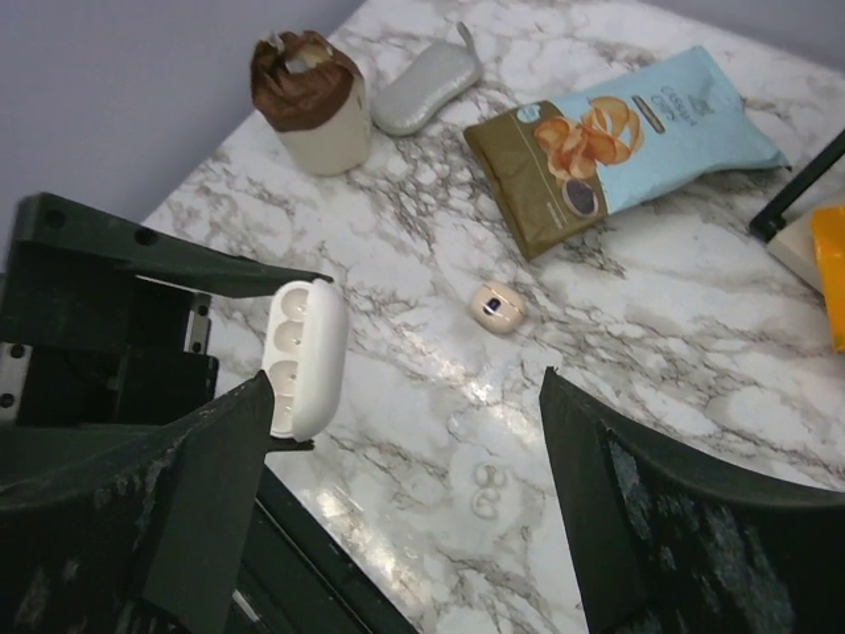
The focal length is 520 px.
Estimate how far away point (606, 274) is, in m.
0.524
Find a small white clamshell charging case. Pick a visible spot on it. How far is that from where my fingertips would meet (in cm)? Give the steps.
Where the fingertips would meet: at (404, 388), depth ~ 14.9 cm
Small white clamshell charging case: at (309, 320), depth ~ 21.6 cm
Ahead = object depth - fingertip depth = 21.6 - 14.9 = 6.7 cm
Right of the fingertips ~ -4.2 cm
Down from the fingertips ~ -1.9 cm
Straight-line distance = sqrt(ahead**2 + right**2 + down**2) = sqrt(6.7**2 + (-4.2)**2 + (-1.9)**2) = 8.1 cm
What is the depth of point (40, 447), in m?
0.198
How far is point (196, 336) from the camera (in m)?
0.277
